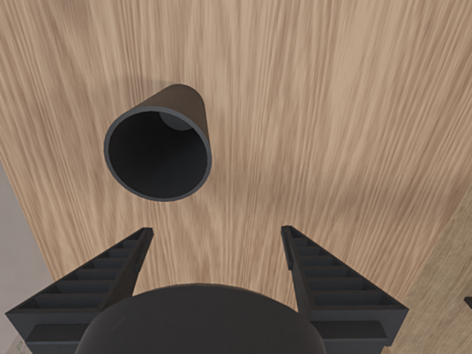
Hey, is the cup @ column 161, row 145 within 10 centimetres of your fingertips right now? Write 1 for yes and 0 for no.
0
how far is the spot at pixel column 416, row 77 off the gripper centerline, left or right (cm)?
19.0 centimetres right, roughly.
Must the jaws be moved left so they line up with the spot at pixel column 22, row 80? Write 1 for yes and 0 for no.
1
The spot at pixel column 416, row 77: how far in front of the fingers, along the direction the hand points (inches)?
About 7.4 inches, forward only.
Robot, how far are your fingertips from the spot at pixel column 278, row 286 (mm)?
Looks like 343 millimetres.
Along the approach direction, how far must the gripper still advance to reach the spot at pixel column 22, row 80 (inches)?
6.8 inches along the approach axis.
